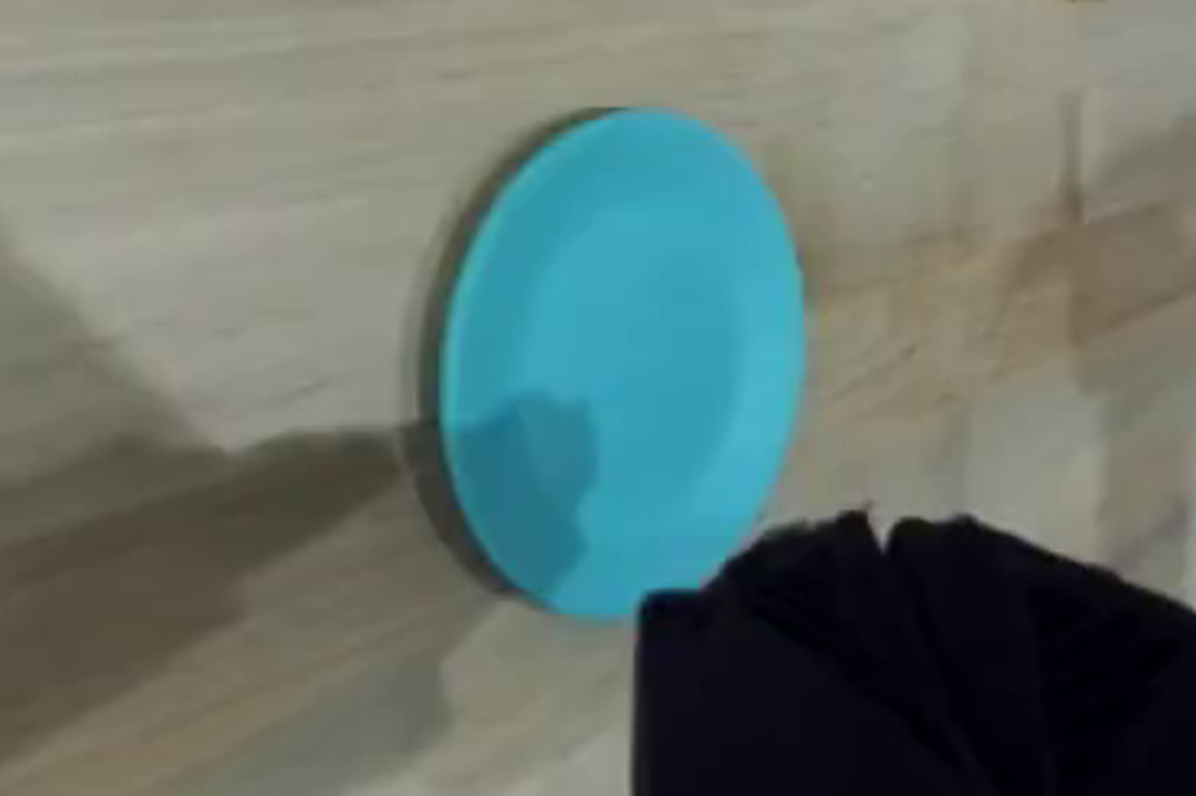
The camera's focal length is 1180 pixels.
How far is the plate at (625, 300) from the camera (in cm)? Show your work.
Real size ≈ 11.4 cm
Opposite edges: (620, 112), (620, 615)
Size in pixels = 615 − 112 = 503 px
Distance from the camera = focal length × real size / size in pixels = 1180 × 11.4 / 503 = 26.7 cm
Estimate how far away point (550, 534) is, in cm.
26.1
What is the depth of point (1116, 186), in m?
0.443
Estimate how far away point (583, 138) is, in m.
0.245
